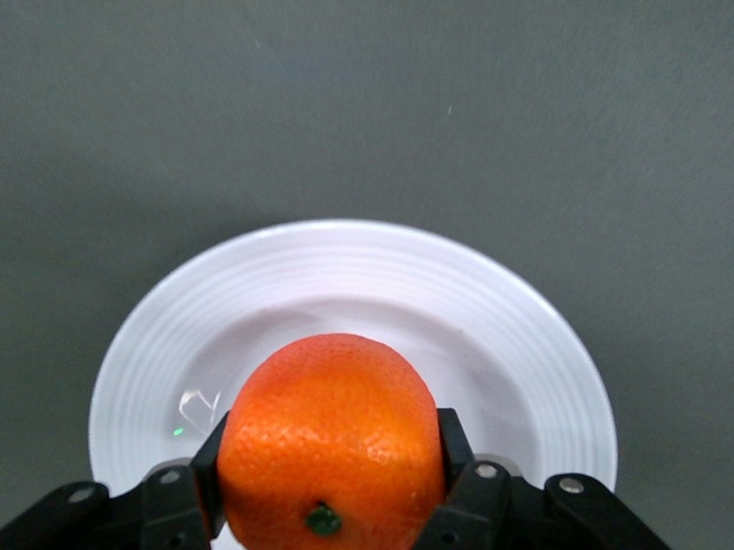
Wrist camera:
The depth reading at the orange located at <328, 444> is 112 millimeters.
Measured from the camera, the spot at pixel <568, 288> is 195 millimeters away.
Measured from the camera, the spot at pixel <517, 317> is 168 millimeters away.
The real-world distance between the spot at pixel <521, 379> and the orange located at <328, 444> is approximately 96 millimeters.
